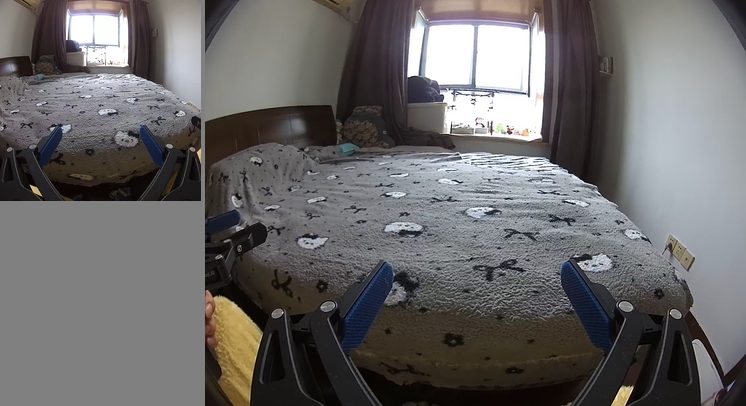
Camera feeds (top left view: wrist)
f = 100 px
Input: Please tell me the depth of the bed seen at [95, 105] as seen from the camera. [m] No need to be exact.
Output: 0.53 meters
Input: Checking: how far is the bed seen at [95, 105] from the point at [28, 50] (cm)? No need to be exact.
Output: 189 centimeters
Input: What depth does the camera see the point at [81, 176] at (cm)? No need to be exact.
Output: 25 centimeters
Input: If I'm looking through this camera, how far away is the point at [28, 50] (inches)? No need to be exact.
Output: 50 inches
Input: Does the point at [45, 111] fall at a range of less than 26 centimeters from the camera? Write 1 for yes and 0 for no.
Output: 0
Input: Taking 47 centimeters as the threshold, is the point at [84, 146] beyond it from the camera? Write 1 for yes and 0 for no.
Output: 0
